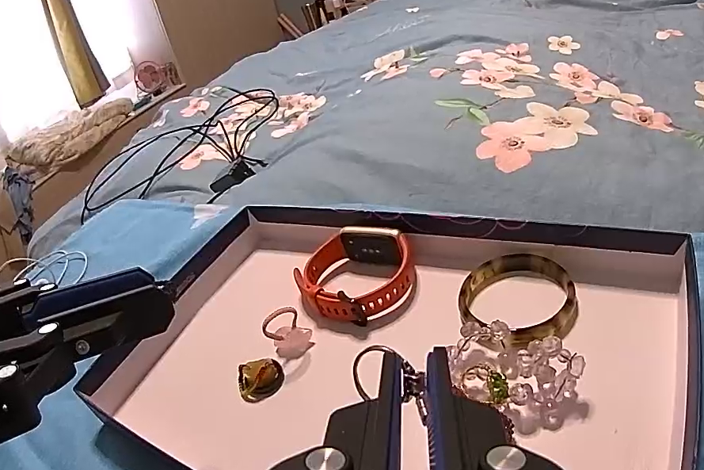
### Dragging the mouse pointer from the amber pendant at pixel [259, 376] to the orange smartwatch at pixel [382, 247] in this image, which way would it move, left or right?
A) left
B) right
B

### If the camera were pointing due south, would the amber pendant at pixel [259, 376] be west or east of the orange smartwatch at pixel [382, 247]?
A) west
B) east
B

